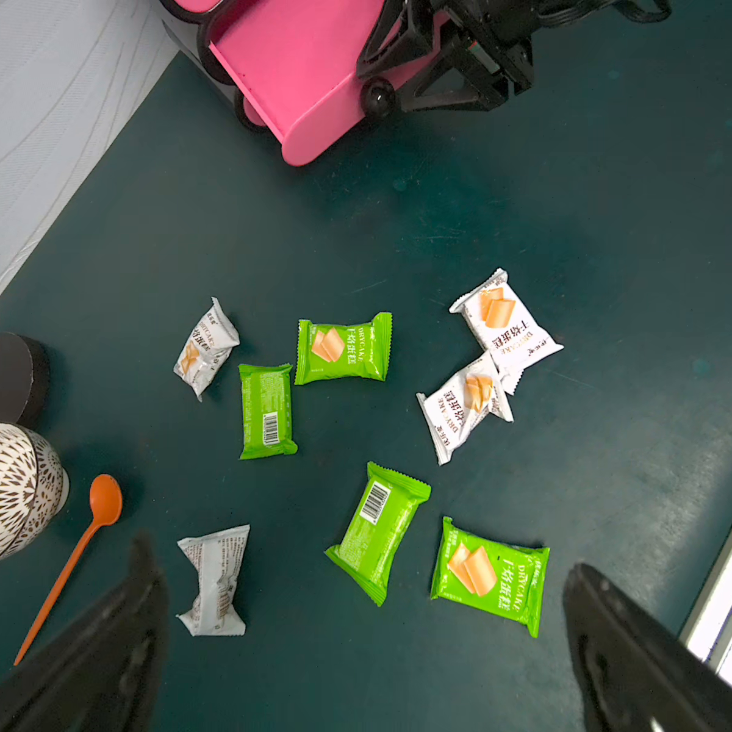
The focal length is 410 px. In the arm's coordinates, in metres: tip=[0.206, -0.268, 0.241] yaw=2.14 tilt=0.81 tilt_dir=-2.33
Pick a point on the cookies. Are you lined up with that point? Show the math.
Cookies: pixel (344, 349)
Going straight down, the gripper lands at: (443, 521)
Offset right in the picture ≈ -0.073 m
Offset up in the picture ≈ 0.126 m
Picture right, in the arm's axes = (cos(yaw), sin(yaw)) = (cos(2.14), sin(2.14)) = (-0.539, 0.842)
Picture up, in the arm's axes = (-sin(yaw), cos(yaw)) = (-0.842, -0.539)
Move = offset right × picture right + offset up × picture up = -0.073 × (-0.539, 0.842) + 0.126 × (-0.842, -0.539) = (-0.067, -0.129) m
New position = tip + move = (0.206, -0.268) + (-0.067, -0.129) = (0.139, -0.397) m
Distance to move = √((-0.067)² + (-0.129)²) = 0.145 m
Lined up (within 0.02 m)? 0.145 ≥ 0.02, so no
